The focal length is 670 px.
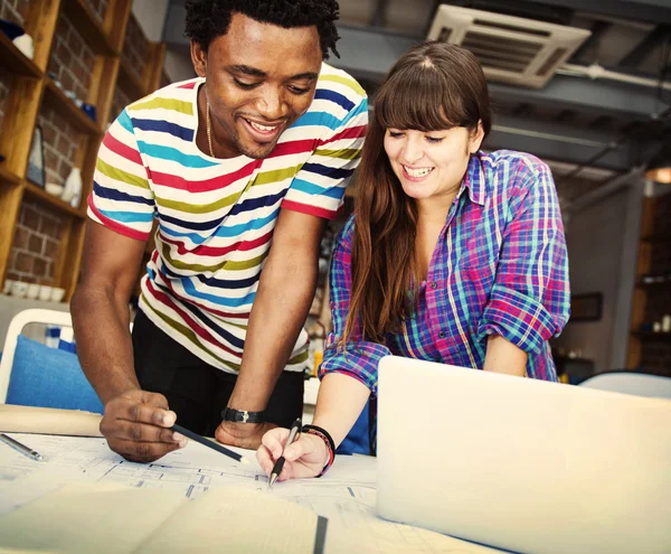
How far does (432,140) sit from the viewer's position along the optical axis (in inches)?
49.4

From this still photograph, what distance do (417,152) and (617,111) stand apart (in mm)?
5160

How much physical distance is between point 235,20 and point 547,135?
6352mm

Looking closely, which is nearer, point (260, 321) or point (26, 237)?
point (260, 321)

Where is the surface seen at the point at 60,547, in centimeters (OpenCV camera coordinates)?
(-21, 21, 51)

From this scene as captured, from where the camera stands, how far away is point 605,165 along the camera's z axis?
295 inches

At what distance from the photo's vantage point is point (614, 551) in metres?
0.63

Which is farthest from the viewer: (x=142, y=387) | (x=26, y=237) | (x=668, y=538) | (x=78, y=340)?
(x=26, y=237)

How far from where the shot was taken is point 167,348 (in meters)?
1.48

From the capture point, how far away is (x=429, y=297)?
1.29m

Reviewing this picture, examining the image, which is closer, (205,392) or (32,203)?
(205,392)

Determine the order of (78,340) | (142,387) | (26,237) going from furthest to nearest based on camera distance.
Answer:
(26,237), (142,387), (78,340)

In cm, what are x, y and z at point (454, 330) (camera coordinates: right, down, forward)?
(23, 10, 128)

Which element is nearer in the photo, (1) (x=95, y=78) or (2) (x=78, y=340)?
(2) (x=78, y=340)

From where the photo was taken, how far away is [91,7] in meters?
3.71

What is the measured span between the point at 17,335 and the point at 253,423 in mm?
725

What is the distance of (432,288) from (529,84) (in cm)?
449

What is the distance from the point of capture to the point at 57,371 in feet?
5.24

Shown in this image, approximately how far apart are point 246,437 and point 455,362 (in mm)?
431

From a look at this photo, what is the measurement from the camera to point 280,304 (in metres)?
1.31

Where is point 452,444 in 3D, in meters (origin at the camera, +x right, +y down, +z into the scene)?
(0.12, 0.17, 0.67)

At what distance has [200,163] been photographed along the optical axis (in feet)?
4.18

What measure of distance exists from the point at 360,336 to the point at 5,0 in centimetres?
254
